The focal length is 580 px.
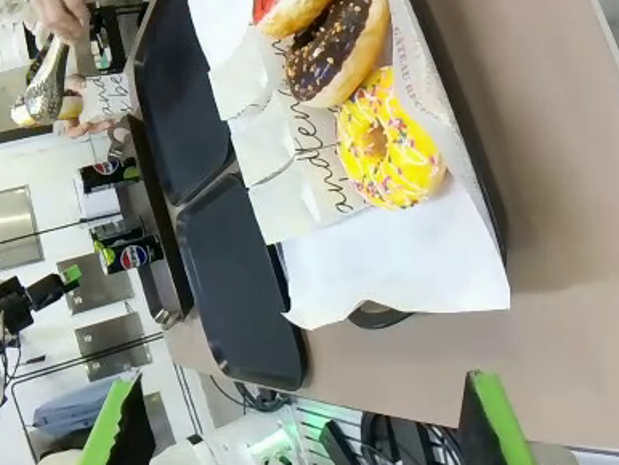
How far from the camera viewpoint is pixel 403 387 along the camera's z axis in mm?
500

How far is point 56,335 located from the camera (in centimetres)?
301.2

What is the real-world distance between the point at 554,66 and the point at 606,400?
19.7cm

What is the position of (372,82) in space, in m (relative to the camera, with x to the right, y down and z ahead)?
(0.041, -0.097, 0.368)

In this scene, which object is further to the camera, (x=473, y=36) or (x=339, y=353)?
(x=339, y=353)

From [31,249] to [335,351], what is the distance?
308.1 cm

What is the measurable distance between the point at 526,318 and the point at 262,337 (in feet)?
1.277

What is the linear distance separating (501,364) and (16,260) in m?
3.325

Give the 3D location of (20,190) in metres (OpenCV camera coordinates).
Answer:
(-1.720, -0.254, 3.191)

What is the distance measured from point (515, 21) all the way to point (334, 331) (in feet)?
1.204

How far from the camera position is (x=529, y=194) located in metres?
0.333

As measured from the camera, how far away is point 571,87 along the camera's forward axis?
0.287 meters

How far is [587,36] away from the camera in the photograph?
0.268 metres

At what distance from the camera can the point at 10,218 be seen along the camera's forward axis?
315.9 cm

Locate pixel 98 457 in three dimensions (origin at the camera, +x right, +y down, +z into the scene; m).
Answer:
(-0.040, 0.044, 0.102)

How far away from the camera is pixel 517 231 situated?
34.8 centimetres

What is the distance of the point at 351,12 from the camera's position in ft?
1.167

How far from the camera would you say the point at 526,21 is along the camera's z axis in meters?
0.299

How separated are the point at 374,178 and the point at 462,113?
0.234 ft

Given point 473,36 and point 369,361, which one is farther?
point 369,361
